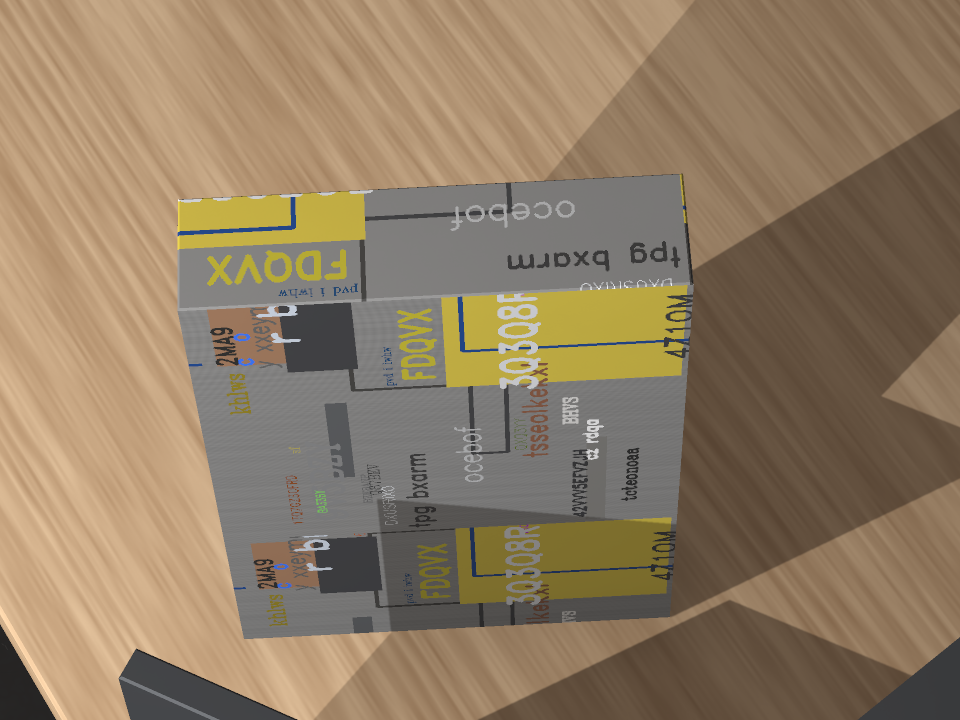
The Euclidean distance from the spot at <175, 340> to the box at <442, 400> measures 0.30 metres.
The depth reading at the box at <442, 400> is 1.25 metres.
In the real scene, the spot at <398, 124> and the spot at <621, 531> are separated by 0.31 metres, point to point.
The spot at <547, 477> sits 1.31 metres from the camera.
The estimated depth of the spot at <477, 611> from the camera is 1.42 metres.
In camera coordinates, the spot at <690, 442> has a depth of 1.48 metres.
